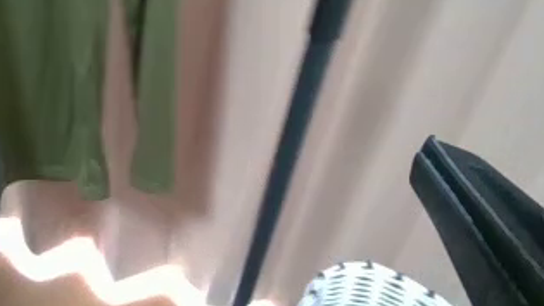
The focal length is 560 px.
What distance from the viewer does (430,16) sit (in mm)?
671

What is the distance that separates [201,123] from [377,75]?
23.4 cm

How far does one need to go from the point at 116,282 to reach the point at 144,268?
0.058 meters

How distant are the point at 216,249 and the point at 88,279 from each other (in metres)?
0.245

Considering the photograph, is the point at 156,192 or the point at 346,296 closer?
the point at 346,296

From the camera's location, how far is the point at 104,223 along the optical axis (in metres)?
0.897

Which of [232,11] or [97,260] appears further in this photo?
[97,260]

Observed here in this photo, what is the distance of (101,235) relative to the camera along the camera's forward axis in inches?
35.99

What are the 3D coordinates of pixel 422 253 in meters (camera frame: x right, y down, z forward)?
(0.229, 0.158, 0.914)

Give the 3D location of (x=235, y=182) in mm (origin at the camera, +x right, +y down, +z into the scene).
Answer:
(-56, 44, 820)

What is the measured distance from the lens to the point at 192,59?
704 mm

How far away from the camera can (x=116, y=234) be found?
908mm

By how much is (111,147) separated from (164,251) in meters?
0.231

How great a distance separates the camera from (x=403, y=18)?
0.671 m

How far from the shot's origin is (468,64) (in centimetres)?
70.9

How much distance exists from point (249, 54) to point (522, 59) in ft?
1.029

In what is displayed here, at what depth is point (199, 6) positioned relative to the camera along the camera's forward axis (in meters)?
0.659

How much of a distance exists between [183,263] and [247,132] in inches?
12.16

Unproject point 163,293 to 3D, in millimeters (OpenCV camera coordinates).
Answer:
(-194, 250, 967)

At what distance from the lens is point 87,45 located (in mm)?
674
